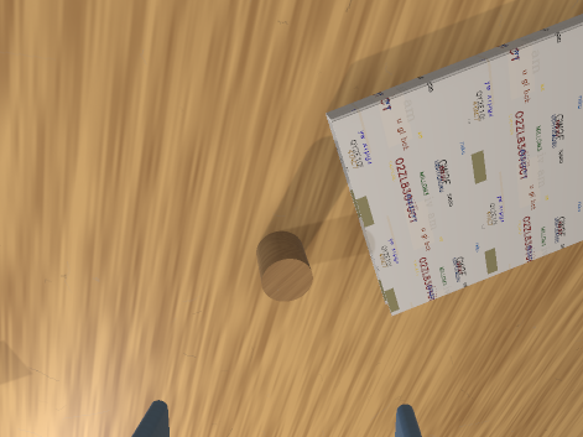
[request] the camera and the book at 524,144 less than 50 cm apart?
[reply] yep
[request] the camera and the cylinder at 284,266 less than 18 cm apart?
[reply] nope
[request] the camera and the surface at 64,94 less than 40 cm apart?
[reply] yep
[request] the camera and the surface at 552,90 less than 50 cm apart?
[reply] yep
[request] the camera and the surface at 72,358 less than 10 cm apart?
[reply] nope
